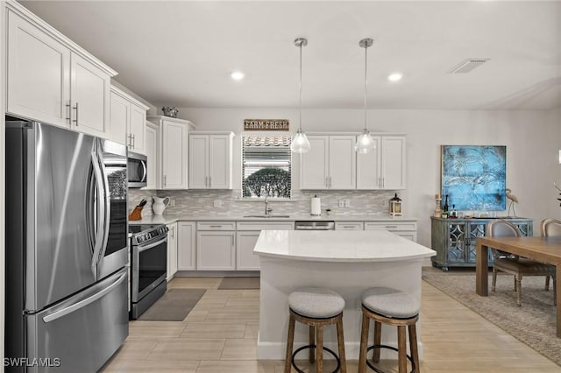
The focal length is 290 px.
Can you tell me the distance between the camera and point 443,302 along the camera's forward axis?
11.3 ft

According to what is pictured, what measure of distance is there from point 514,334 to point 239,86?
13.1ft

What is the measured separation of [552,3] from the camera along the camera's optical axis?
2184 millimetres

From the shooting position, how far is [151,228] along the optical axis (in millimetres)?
3350

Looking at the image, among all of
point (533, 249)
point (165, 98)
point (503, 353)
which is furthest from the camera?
point (165, 98)

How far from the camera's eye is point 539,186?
17.0 feet

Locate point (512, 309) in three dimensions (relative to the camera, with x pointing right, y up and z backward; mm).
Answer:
(2538, -1348, -3225)

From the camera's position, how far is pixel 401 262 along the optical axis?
7.47 feet

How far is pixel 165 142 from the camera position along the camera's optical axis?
435 cm

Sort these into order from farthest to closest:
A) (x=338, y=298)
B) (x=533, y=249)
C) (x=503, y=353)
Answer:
(x=533, y=249), (x=503, y=353), (x=338, y=298)

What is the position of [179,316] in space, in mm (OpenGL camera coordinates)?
(-1056, -1358, -3074)

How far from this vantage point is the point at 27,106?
1.75 metres

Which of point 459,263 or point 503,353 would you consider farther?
point 459,263

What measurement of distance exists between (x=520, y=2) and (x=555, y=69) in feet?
6.04

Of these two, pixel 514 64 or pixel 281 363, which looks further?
pixel 514 64

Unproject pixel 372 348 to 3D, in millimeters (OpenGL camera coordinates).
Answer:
(669, -1187, -2150)

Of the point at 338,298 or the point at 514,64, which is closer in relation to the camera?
the point at 338,298

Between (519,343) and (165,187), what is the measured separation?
14.3 ft

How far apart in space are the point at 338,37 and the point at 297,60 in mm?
602

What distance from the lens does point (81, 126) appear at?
2.25 m

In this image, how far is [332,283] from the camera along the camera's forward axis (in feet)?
7.47

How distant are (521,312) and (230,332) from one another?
307 cm

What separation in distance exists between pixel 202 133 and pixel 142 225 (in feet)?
5.80
